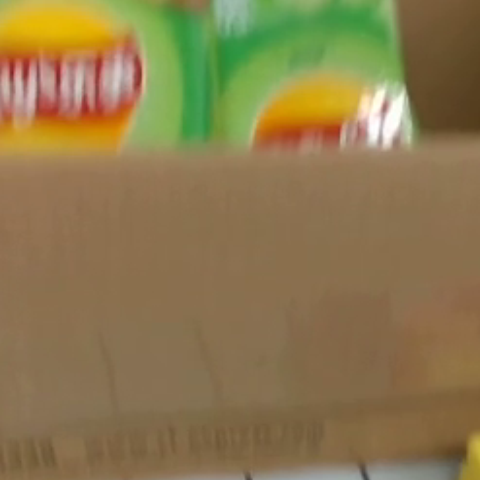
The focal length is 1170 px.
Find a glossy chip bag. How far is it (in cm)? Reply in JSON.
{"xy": [304, 8], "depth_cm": 52.2}
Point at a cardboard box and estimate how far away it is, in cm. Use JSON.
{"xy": [137, 315], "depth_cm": 41.5}
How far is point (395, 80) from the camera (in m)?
0.53
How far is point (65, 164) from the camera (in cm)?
36.5
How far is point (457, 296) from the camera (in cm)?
44.0
